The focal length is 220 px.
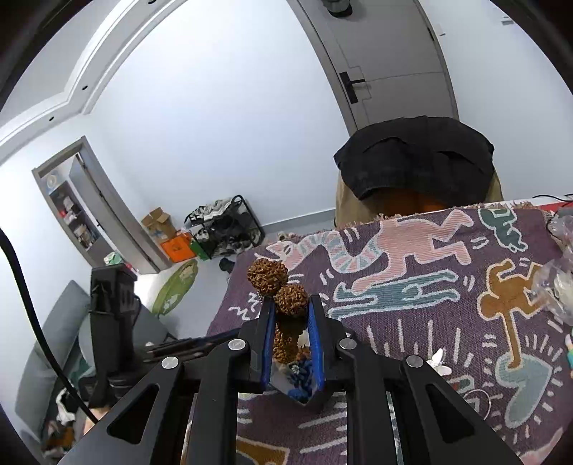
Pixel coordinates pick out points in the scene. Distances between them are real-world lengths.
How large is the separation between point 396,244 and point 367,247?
5.9cm

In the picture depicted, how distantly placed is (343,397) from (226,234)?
74.20 inches

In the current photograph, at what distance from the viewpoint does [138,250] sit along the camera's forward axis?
94.83 inches

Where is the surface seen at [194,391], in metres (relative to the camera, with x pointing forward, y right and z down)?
(0.061, -0.034, 0.052)

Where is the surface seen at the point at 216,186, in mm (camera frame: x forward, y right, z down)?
(1898, -675, -546)

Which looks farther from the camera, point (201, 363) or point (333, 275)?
point (333, 275)

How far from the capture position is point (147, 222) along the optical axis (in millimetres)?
2219

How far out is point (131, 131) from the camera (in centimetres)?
157.1

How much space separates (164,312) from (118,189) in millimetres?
1655

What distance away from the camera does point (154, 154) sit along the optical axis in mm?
1743

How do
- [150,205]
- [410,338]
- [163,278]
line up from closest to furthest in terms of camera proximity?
[410,338], [150,205], [163,278]

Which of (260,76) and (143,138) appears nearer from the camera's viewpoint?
(260,76)

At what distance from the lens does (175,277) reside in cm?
229.8

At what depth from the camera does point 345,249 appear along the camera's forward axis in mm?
453

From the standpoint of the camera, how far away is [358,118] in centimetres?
130.7

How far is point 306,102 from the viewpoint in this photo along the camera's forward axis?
1306 mm

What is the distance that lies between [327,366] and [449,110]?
1.835 meters

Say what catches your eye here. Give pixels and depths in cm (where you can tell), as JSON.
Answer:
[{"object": "shoe rack", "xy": [225, 225], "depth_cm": 193.5}, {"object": "brown seed-bead bracelet", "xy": [279, 283]}]
